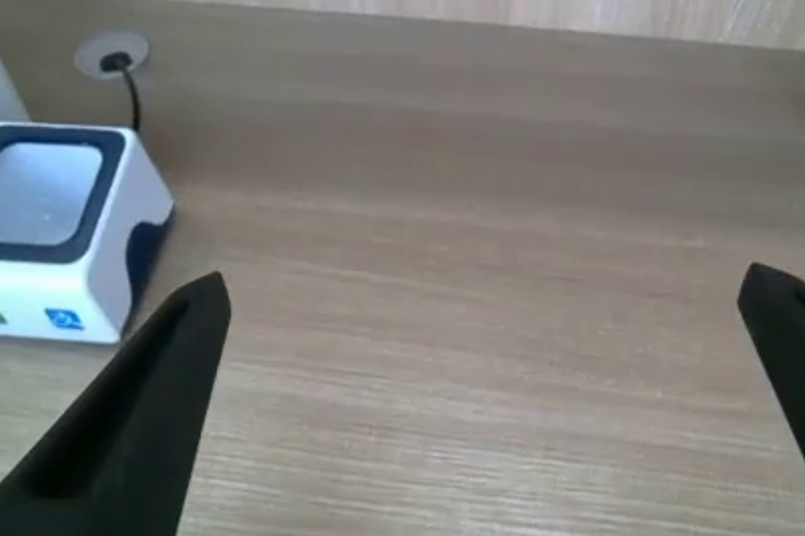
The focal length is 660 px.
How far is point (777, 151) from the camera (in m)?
0.47
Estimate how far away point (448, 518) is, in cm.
33.1
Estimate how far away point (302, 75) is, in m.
0.51
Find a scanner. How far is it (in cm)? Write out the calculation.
Pixel: (43, 225)
Opposite edges: (39, 336), (55, 126)
Size in pixels = sqrt((55 - 39)^2 + (336 - 126)^2) = 211 px
Real size ≈ 12.1 cm
Distance from the camera = focal length * real size / size in pixels = 660 * 12.1 / 211 = 37.8 cm
